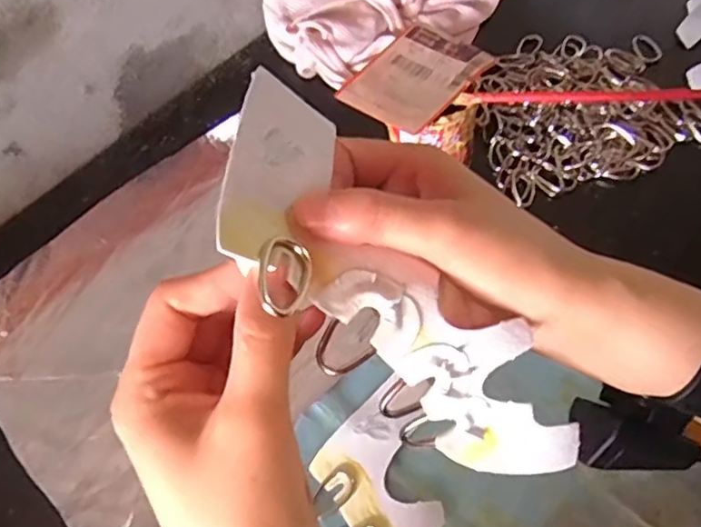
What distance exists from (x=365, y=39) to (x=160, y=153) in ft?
0.695

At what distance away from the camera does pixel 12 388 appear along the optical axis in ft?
1.514

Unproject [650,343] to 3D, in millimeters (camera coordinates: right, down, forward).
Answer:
(130, 34, 264)

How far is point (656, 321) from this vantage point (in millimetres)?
260

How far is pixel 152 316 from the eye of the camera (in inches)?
8.60

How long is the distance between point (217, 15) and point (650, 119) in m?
0.389

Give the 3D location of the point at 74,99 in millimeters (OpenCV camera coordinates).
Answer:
(-227, -135, 540)

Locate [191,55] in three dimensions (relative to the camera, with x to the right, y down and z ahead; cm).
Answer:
(-14.5, -19.0, 59.6)

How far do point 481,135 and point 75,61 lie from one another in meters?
0.334

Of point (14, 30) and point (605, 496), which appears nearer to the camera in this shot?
point (605, 496)

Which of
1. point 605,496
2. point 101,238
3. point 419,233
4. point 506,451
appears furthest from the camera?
point 101,238

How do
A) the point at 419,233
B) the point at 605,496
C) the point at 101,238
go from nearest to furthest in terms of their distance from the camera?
the point at 419,233
the point at 605,496
the point at 101,238

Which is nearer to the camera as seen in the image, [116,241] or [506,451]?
[506,451]

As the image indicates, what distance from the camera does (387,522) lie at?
0.375m

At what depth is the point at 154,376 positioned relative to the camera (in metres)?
0.215

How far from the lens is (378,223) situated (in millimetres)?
222

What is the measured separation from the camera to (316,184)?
236mm

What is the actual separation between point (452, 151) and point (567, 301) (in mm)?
258

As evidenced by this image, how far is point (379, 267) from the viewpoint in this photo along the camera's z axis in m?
0.231

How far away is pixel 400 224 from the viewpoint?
0.731ft

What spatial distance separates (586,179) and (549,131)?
52 millimetres

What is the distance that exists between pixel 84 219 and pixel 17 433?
166 millimetres

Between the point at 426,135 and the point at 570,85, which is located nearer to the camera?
the point at 426,135
